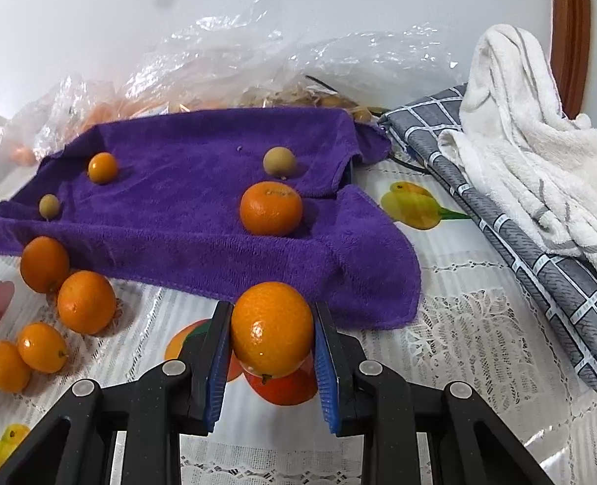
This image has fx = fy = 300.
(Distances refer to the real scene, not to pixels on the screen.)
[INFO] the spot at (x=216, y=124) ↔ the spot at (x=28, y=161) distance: 0.349 m
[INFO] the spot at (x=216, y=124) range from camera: 0.310 m
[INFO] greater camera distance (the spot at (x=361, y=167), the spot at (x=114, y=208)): The spot at (x=361, y=167)
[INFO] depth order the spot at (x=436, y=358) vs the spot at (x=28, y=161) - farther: The spot at (x=28, y=161)
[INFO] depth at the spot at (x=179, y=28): 0.337 m
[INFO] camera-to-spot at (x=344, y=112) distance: 0.287 m
